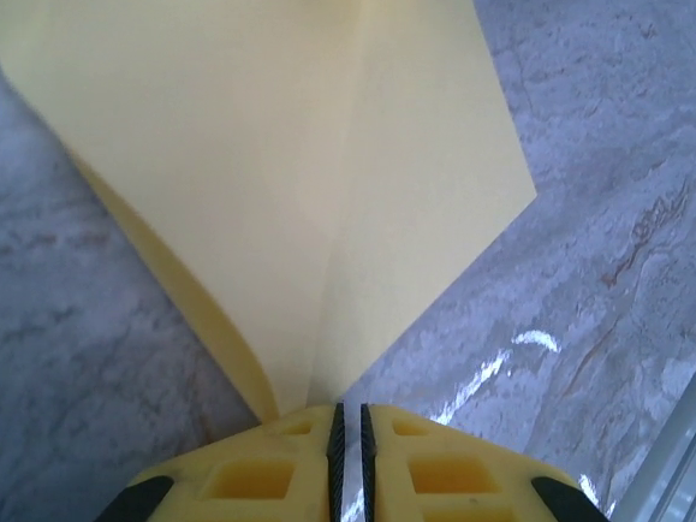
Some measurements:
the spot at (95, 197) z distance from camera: 68 mm
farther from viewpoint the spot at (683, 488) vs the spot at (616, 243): the spot at (683, 488)
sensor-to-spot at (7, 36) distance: 61 mm
